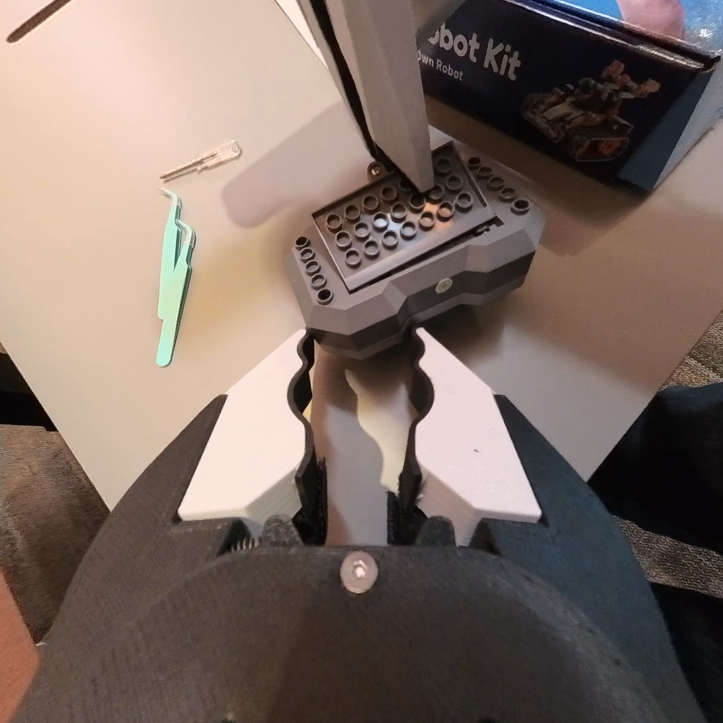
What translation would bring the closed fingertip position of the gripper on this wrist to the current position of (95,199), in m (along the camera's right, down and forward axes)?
(-0.195, -0.103, 0.071)

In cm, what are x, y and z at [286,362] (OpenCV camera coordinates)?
(-2.6, 0.0, 10.7)

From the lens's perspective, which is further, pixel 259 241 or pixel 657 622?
pixel 259 241

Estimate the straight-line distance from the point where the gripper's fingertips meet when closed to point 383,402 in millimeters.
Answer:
39

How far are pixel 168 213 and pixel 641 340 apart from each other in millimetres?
294

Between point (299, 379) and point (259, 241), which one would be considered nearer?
point (299, 379)

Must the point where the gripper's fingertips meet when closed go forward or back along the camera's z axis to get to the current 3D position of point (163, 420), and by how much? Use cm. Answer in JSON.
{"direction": "forward", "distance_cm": 2.0}

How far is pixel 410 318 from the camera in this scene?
129mm

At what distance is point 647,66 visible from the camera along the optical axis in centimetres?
12.8

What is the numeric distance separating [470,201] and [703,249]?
5.58 inches

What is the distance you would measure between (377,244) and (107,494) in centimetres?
19.2

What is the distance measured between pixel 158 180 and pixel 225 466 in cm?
24.5

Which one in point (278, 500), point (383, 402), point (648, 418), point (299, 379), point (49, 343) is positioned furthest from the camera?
point (648, 418)

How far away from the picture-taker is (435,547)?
5.2 cm

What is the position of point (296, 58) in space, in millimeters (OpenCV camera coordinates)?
(-50, -235, 235)

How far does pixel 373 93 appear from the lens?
9.2 cm

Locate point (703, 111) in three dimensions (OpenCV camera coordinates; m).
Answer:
(0.159, -0.117, 0.141)

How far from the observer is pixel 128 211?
0.707 feet

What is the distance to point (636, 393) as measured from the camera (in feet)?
0.475

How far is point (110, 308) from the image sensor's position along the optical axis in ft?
0.642

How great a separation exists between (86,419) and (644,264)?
12.69 inches

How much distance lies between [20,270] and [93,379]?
111mm

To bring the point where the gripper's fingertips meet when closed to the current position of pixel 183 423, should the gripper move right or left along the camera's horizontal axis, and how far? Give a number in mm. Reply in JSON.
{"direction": "left", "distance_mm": 100}

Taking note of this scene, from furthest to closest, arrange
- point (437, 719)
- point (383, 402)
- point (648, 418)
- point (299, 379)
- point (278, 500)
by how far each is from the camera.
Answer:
point (648, 418) > point (383, 402) > point (299, 379) > point (278, 500) > point (437, 719)

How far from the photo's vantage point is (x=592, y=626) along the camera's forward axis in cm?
4.5

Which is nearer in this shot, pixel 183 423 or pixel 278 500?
pixel 278 500

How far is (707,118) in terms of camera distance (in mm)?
154
